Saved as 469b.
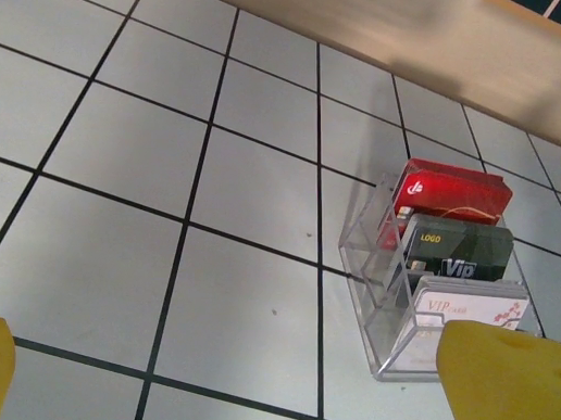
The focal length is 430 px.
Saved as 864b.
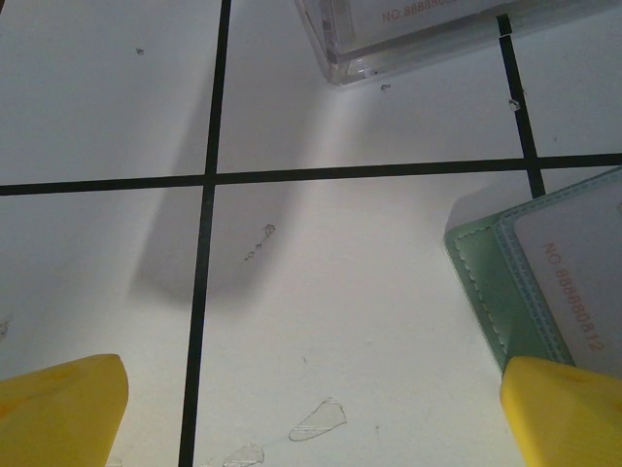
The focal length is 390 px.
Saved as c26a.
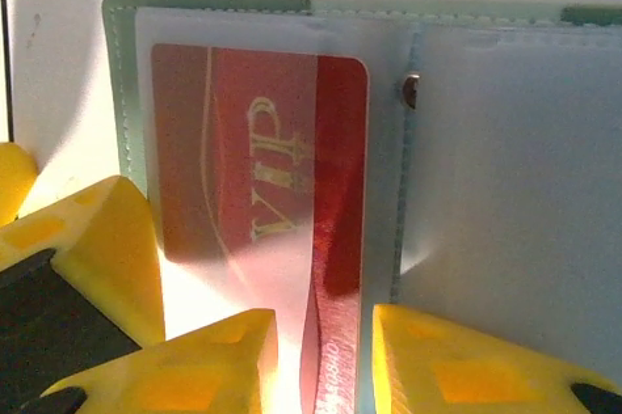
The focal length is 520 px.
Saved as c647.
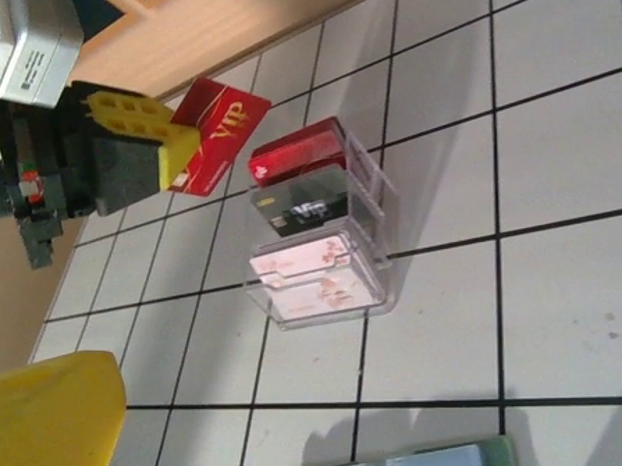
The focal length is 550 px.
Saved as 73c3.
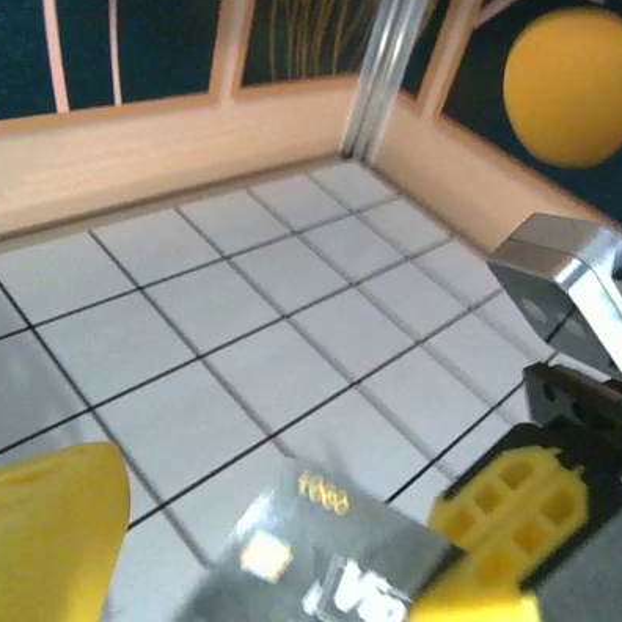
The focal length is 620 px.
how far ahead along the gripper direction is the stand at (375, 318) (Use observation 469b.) About 139 mm.
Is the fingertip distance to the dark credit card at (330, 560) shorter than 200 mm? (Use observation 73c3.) Yep.
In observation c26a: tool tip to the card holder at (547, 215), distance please About 44 mm.
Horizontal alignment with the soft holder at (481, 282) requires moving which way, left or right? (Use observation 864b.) Right.
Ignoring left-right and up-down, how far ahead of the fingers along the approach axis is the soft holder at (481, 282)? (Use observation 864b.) About 18 mm.
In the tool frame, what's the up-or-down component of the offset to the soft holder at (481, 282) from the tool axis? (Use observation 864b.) Up: 15 mm.
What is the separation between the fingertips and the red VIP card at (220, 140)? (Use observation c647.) About 274 mm.
